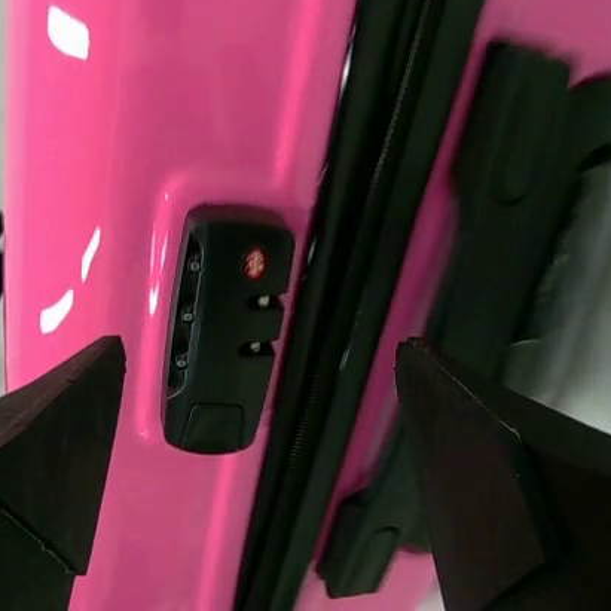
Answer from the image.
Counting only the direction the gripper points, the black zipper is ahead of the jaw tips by 6.2 cm.
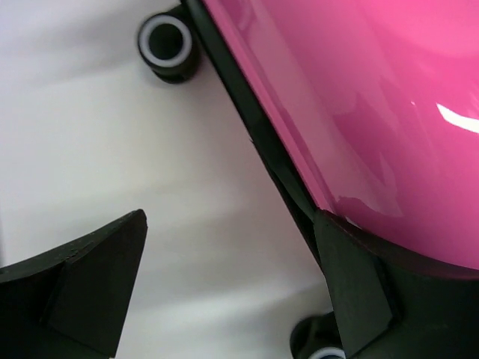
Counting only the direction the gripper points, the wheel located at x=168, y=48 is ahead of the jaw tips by 18.6 cm.
